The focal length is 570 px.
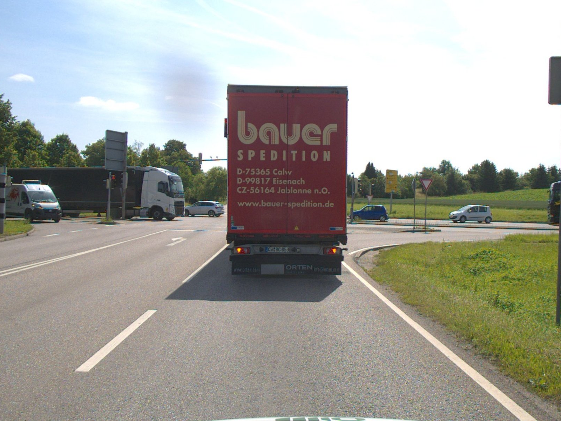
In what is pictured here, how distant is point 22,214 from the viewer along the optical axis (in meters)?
37.7

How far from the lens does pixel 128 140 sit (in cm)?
4292

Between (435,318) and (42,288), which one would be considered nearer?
(435,318)

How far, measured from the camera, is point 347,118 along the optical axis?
39.0 feet

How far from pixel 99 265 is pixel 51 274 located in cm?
203

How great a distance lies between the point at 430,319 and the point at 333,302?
1.81 metres

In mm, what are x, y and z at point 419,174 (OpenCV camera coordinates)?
(8822, -2209, 35868)

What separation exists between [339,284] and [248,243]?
2280 mm

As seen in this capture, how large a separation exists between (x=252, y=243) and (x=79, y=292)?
3892 mm

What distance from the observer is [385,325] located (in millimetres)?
7454

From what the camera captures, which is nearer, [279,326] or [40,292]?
[279,326]

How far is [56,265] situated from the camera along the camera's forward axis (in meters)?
13.9

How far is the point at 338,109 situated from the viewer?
467 inches

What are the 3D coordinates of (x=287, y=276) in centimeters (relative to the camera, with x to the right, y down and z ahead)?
(15, 137, 1230)

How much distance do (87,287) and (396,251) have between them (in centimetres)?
1179

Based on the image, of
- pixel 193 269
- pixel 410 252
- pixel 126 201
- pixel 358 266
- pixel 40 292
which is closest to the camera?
pixel 40 292

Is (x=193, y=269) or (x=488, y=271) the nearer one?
(x=193, y=269)

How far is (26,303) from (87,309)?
46.0 inches

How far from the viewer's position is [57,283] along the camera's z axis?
10.9 metres

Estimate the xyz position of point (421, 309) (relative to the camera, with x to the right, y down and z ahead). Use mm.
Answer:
(2154, 1438, 8614)

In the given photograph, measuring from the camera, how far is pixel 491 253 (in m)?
17.7

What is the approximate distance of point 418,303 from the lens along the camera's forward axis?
913cm

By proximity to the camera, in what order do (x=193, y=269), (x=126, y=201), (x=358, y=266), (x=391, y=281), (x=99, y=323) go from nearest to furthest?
(x=99, y=323) < (x=391, y=281) < (x=193, y=269) < (x=358, y=266) < (x=126, y=201)
